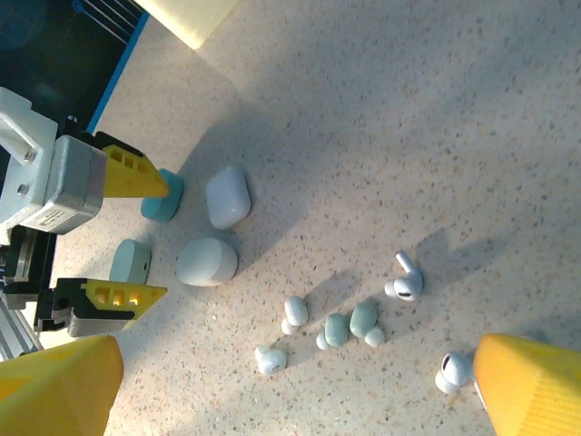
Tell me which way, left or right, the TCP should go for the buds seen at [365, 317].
It's right for the buds seen at [365, 317].
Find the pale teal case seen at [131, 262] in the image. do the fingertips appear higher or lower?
In the image, the fingertips appear lower than the pale teal case seen at [131, 262].
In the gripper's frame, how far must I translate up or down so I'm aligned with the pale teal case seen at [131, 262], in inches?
The TCP, moving up or down in the gripper's frame to center on the pale teal case seen at [131, 262], needs to go 5.2 in down.
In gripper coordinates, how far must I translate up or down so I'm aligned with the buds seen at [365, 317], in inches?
For the arm to point straight at the buds seen at [365, 317], its up/down shift in the gripper's own frame is 3.2 in down.
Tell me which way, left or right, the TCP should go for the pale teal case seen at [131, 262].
It's left for the pale teal case seen at [131, 262].
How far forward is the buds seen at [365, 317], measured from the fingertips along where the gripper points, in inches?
Roughly 4.1 in.
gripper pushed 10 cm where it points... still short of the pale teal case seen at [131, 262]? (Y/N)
Y
